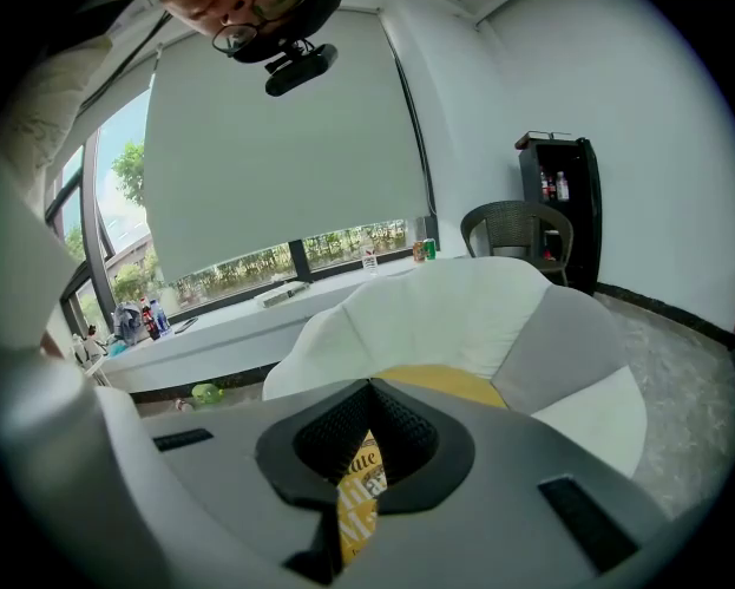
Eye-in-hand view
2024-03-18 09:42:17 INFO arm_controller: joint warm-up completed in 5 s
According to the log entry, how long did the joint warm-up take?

The joint warm-up took 5 s.

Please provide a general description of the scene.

The photo shows a bright room with pale walls, large windows and greenery outside. A large rounded seat or cushion in pale and grey panels lies ahead of the gripper, with drink containers along the windowsill. A black cabinet holding bottles stands in the far corner, and part of a person wearing glasses is visible at the top.

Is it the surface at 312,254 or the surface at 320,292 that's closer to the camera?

the surface at 320,292

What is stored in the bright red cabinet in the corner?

The cabinet is black; it holds bottles.

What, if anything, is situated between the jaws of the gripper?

A yellow item with white and dark printed lettering is between the jaws.

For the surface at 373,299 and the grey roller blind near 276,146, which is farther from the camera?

the grey roller blind near 276,146

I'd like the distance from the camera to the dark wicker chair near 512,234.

794 millimetres

